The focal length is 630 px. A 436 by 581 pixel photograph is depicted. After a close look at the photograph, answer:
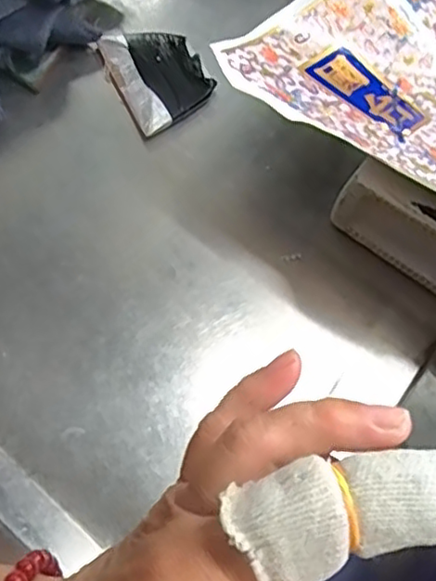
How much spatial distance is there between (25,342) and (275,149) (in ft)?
0.635

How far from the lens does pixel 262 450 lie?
0.188 m

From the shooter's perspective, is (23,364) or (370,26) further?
(370,26)

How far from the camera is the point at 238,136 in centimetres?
40.0

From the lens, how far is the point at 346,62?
0.347 metres

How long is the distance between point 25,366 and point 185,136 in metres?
0.172

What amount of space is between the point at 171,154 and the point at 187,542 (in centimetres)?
25.8

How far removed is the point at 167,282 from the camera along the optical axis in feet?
1.153

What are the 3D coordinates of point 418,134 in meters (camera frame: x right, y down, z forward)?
(0.104, -0.081, 0.330)

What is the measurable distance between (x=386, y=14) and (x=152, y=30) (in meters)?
0.162

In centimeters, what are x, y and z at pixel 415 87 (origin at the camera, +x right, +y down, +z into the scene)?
(11.2, -11.6, 36.1)

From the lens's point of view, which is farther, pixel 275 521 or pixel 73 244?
pixel 73 244

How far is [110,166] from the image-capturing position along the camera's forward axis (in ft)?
1.227

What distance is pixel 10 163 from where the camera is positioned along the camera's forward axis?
372 mm

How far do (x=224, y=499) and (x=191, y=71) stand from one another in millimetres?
308

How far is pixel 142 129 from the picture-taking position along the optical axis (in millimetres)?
386

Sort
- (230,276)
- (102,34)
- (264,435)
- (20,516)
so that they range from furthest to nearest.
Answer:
(102,34), (230,276), (20,516), (264,435)

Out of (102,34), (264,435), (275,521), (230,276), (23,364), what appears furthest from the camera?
(102,34)

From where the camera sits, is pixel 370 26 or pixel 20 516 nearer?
pixel 20 516

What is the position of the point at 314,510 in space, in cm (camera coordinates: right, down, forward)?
(2.4, 5.5, 16.6)

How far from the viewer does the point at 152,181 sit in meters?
0.378

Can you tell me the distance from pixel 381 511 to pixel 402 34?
291 mm

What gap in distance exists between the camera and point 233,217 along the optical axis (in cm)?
37.5
